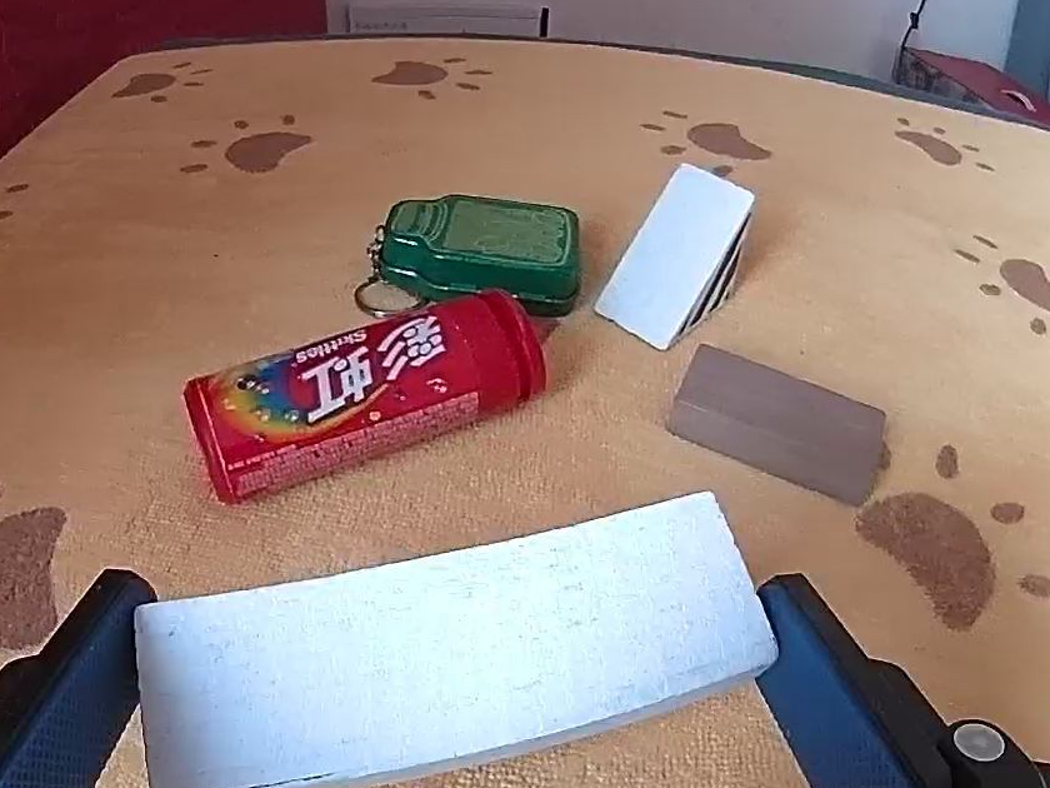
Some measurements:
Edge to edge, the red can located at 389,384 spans 3.2 cm.
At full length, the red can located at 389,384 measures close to 8.9 cm.
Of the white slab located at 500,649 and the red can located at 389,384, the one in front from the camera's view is the white slab.
